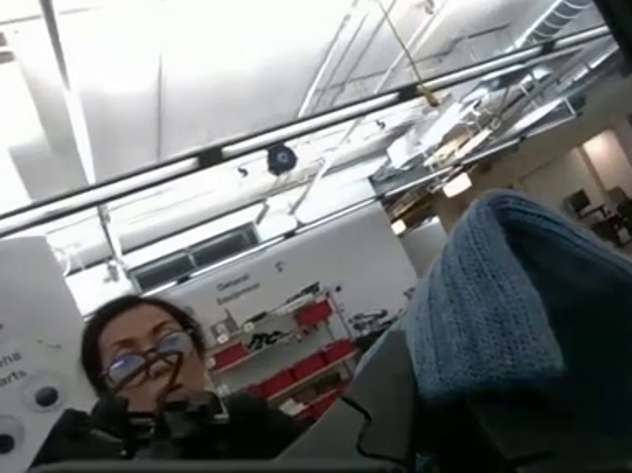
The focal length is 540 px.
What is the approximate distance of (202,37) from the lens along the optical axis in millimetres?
3172

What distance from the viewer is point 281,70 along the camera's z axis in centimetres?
382.9

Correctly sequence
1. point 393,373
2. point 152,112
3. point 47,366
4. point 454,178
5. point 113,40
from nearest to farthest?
1. point 393,373
2. point 47,366
3. point 113,40
4. point 152,112
5. point 454,178

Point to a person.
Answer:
(150,366)

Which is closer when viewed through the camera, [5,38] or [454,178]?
[5,38]

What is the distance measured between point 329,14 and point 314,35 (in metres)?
0.187

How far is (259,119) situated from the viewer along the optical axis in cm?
430.3

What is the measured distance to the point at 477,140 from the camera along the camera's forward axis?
5.464 metres

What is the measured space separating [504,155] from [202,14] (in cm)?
356.5

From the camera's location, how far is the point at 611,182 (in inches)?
196.49

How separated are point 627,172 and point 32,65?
492.5cm

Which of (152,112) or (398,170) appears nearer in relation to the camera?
(152,112)

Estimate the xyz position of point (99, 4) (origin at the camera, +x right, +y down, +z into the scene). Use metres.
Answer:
(-1.009, -1.092, 2.665)

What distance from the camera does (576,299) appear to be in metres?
0.100

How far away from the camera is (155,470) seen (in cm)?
3.6

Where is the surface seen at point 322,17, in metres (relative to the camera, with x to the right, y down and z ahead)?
(0.051, -1.390, 3.472)

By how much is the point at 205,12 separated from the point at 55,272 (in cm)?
156.5

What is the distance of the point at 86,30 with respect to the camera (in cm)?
276.1
